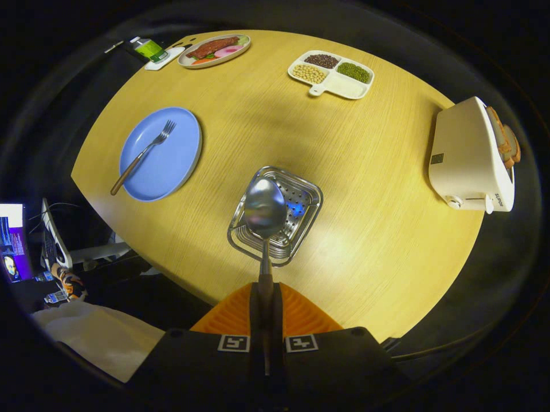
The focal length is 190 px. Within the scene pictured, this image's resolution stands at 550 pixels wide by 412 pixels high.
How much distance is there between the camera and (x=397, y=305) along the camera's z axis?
0.801 ft

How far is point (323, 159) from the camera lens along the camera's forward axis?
27.2 centimetres

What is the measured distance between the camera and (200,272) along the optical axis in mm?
294

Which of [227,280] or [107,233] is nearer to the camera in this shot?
[227,280]

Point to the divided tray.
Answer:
[332, 74]

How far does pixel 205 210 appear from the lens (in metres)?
0.29

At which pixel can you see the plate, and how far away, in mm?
(161, 153), 300 mm

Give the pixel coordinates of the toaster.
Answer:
(470, 157)

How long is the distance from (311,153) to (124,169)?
0.37m

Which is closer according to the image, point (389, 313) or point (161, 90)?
point (389, 313)

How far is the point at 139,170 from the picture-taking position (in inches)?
11.98

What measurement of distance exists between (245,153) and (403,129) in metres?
0.30

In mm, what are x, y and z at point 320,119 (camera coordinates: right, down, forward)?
(77, -166, 277)

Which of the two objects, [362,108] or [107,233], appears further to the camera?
[107,233]

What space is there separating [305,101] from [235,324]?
1.176 feet

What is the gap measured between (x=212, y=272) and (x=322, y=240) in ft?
0.63

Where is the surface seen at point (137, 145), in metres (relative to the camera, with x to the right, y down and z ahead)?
(-0.291, -0.154, 0.300)

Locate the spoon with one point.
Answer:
(265, 214)

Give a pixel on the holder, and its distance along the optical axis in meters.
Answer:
[297, 197], 0.249 meters

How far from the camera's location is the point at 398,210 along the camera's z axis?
25.4 centimetres

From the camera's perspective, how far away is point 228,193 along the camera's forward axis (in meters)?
0.29

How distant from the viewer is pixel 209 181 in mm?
292
